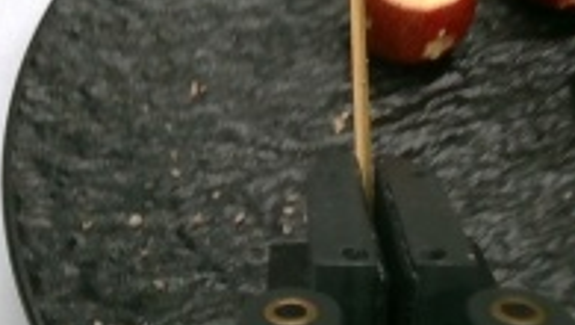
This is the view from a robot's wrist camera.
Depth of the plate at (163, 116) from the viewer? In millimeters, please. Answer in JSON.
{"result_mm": 140}
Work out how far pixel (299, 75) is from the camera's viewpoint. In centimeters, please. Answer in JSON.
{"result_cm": 15.3}
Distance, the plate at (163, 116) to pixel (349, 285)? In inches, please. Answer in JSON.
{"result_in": 3.0}
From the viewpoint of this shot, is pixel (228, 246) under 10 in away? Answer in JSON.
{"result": true}
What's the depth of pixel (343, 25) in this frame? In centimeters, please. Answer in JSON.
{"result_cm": 16.3}
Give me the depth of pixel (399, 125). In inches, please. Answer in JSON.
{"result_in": 5.8}
